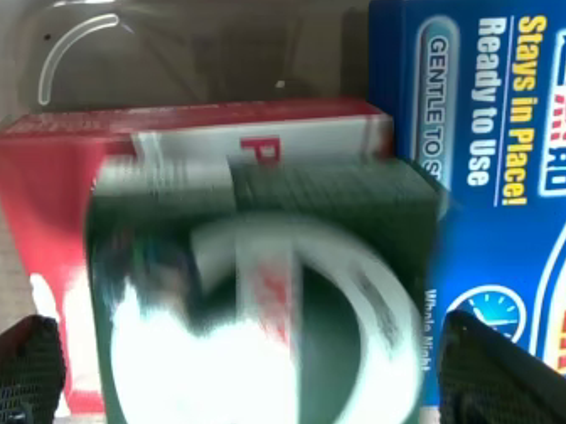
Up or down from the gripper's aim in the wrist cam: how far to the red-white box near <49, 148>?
2.2 cm up relative to the gripper axis.

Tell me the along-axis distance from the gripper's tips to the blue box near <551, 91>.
3.9 cm from the fingertips.

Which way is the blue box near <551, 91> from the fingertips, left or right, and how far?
6.9 cm to the right, more or less.

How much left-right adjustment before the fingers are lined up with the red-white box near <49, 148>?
Maybe 3.7 cm to the left.

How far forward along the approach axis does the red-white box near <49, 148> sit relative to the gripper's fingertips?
About 3.1 cm.

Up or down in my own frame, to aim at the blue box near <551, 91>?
It's up.

